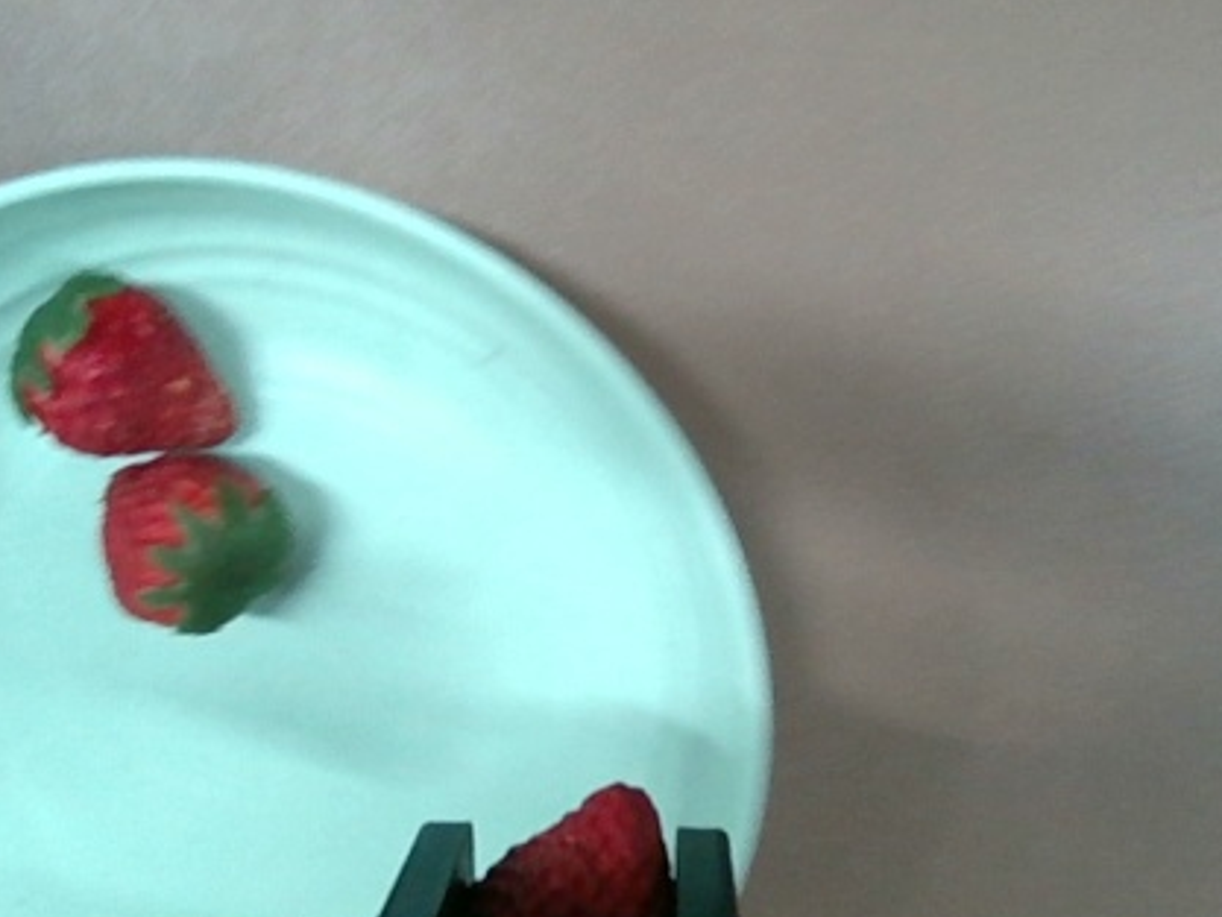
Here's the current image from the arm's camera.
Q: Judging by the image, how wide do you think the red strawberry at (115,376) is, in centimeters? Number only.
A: 3.2
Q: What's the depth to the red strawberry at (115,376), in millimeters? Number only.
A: 188
